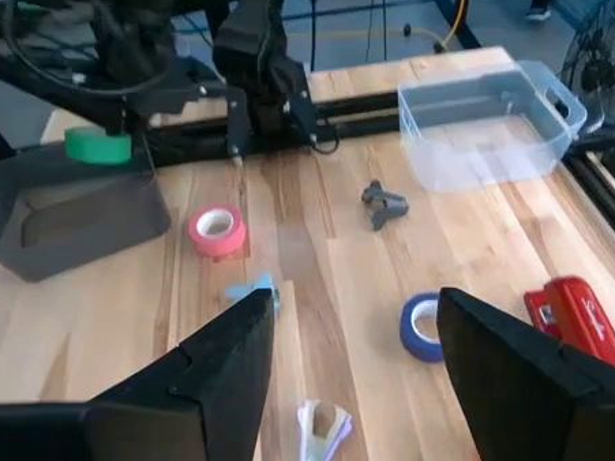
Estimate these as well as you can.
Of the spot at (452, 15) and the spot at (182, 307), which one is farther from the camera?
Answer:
The spot at (452, 15).
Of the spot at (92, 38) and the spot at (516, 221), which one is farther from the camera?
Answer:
The spot at (516, 221).
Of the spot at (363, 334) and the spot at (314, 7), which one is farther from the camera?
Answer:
The spot at (314, 7).
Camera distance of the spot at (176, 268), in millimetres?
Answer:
About 507 millimeters.
